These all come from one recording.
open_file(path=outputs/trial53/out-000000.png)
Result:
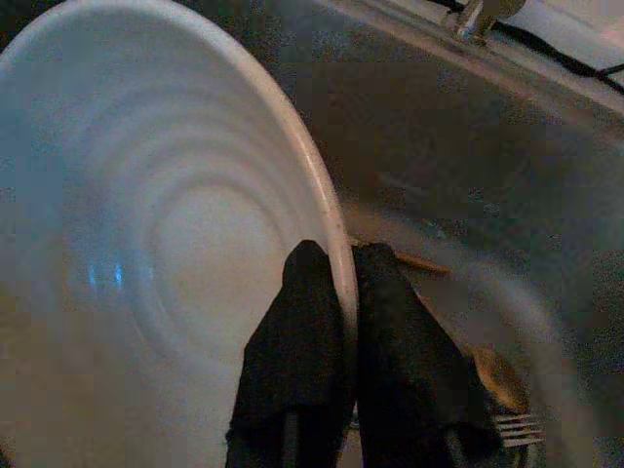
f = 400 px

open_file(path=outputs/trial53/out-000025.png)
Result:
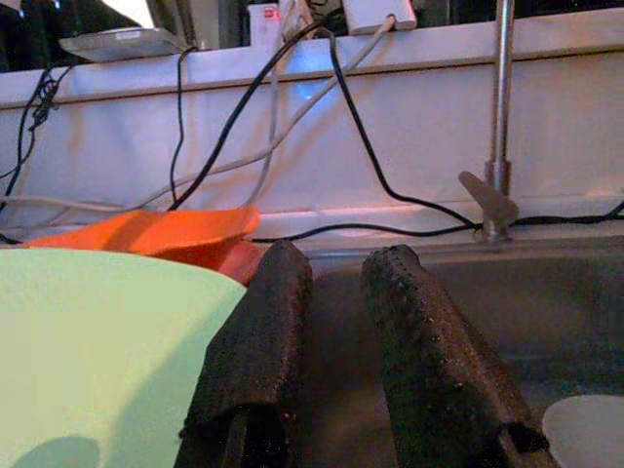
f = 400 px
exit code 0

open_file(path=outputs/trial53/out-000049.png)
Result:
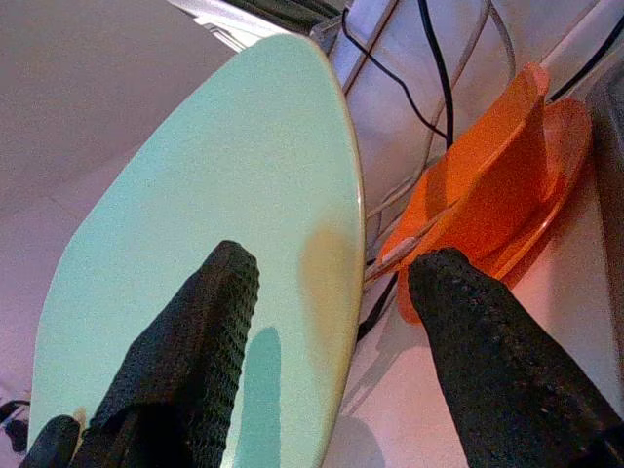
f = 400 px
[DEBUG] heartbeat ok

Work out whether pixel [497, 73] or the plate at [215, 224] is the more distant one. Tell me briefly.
Pixel [497, 73], by depth.
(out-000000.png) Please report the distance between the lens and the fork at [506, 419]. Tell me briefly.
Approximately 33.6 cm.
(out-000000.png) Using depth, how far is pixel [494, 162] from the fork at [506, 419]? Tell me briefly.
About 22.3 cm, straight-line.
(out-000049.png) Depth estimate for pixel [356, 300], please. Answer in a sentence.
The depth is 10.1 cm.
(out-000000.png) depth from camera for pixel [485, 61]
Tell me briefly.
Around 30.3 cm.
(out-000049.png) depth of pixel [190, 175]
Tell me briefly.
Roughly 20.4 cm from the viewpoint.
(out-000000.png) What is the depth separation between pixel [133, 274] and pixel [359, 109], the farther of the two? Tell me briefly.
Roughly 16.1 cm farther from the camera.
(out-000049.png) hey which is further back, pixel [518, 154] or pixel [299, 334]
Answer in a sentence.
Pixel [518, 154] is deeper.
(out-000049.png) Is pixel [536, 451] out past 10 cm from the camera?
Nope
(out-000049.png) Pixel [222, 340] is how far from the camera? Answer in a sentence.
Its depth is about 7.4 cm.
